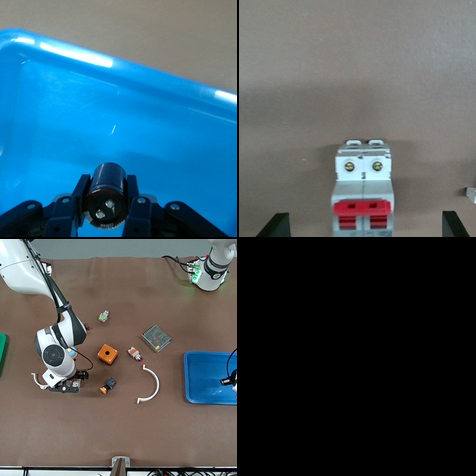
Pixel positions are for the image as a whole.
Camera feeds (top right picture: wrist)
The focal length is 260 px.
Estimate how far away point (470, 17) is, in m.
0.192
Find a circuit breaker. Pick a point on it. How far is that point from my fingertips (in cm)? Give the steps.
Where the fingertips would meet: at (366, 216), depth ≈ 16.4 cm
Circuit breaker: at (362, 211), depth ≈ 14.1 cm
Ahead = object depth − fingertip depth = 14.1 − 16.4 = -2.3 cm
Right of the fingertips ≈ 0.0 cm
Down from the fingertips ≈ -1.1 cm
Distance = √(ahead² + right² + down²) = √((-2.3)² + 0.0² + (-1.1)²) = 2.5 cm
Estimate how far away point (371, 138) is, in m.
0.205
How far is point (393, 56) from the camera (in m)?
0.195
